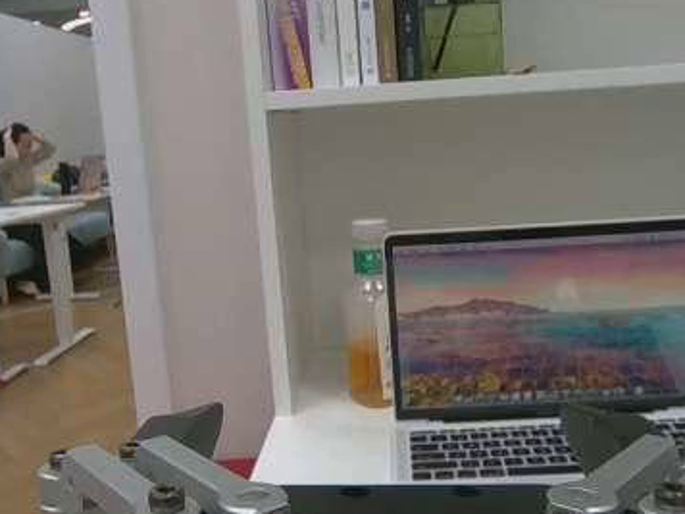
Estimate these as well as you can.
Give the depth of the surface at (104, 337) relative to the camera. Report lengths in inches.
around 152.7 inches

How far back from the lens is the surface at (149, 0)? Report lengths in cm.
around 98.2 centimeters

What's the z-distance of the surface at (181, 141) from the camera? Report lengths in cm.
around 101.4 centimeters

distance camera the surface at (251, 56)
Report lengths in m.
around 0.749 meters

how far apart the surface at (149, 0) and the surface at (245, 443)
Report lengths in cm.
around 61.7 centimeters

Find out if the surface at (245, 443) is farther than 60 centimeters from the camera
yes

